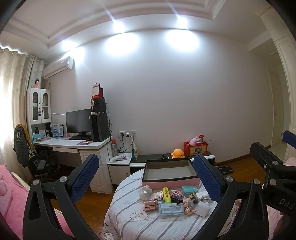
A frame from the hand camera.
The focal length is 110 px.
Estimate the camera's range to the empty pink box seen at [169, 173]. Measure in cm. Approx. 60.5 cm.
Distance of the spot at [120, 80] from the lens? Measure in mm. Approx. 1661 mm.
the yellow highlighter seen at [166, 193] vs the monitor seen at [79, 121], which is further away The monitor.
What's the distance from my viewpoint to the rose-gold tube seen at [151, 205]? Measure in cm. Approx. 33.1 cm.
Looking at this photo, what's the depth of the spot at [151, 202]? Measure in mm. Approx. 340 mm.
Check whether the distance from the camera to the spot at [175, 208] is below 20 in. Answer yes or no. Yes.
